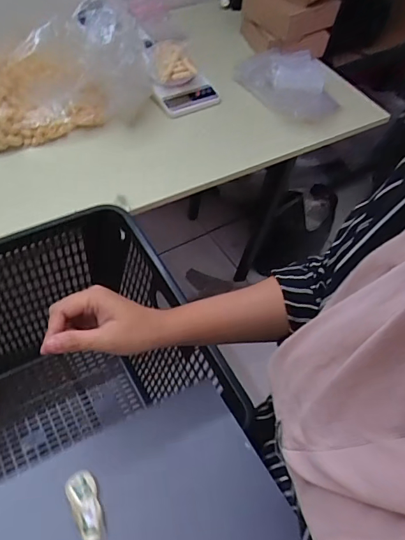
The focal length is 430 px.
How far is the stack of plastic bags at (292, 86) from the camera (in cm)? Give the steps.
Opposite edges: (254, 55), (327, 117)
True size ≈ 21.0 cm
Size in the image = √((327 - 254)² + (117 - 55)²) = 96 px
Distance = focal length · true size / size in the image = 430 · 21.0 / 96 = 94.1 cm
